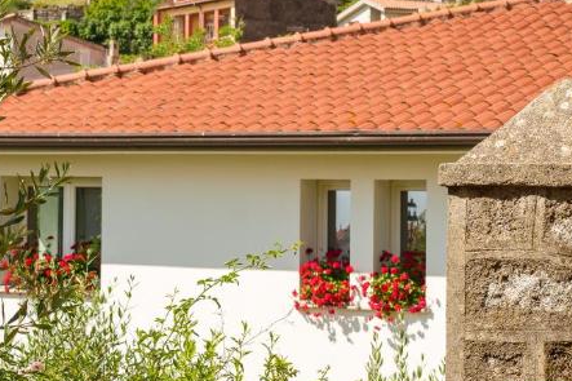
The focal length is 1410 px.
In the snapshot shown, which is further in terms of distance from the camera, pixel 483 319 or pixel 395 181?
pixel 395 181

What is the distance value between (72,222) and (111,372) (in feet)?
32.7

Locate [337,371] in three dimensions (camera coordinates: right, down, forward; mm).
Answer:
(527, 1853, 14523)

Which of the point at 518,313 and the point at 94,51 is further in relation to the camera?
the point at 94,51

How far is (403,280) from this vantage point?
1423cm

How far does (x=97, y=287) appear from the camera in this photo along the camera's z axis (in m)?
7.85

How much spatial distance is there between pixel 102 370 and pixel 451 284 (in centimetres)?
233

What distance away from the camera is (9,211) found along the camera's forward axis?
4.94 meters

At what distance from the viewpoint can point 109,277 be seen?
50.8 feet

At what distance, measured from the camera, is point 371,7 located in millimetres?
68140

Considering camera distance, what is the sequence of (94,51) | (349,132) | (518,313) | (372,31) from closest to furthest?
(518,313), (349,132), (372,31), (94,51)

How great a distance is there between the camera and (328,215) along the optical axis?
604 inches

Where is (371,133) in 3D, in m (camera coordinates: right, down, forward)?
(0.84, -0.56, 13.96)

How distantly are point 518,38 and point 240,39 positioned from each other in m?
28.9

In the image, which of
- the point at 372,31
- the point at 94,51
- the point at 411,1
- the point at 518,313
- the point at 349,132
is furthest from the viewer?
the point at 411,1

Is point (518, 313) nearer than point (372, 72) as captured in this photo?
Yes

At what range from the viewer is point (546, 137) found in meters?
4.76

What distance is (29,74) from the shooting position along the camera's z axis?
31848 millimetres

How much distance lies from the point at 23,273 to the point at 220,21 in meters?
53.7

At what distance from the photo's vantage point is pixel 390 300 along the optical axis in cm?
1418

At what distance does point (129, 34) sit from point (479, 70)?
5984 cm

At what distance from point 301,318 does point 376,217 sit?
51.8 inches

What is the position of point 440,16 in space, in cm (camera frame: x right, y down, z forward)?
(206, -232, 1893)
